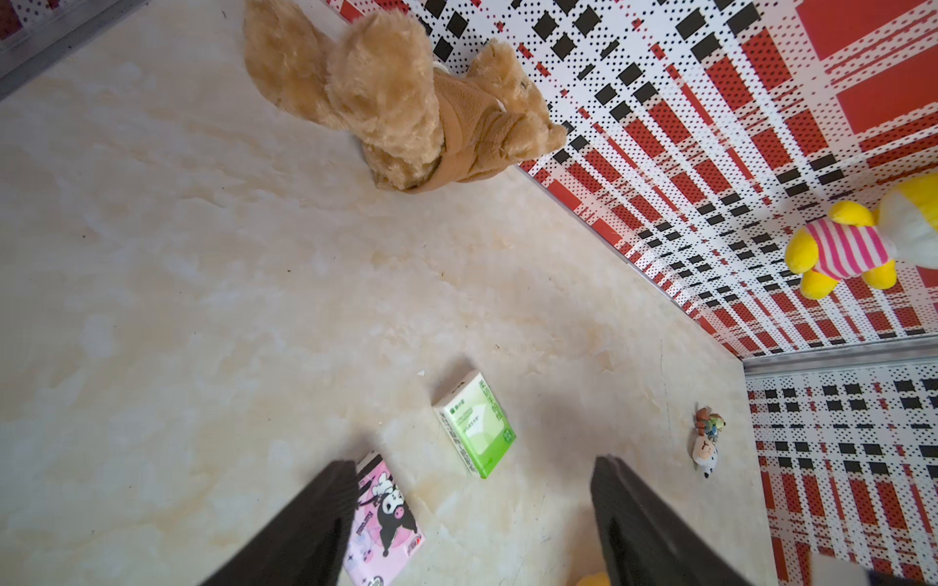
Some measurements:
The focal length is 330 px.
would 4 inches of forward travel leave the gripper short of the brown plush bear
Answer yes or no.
Yes

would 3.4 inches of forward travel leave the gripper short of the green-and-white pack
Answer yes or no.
Yes

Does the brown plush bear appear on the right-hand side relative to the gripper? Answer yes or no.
No

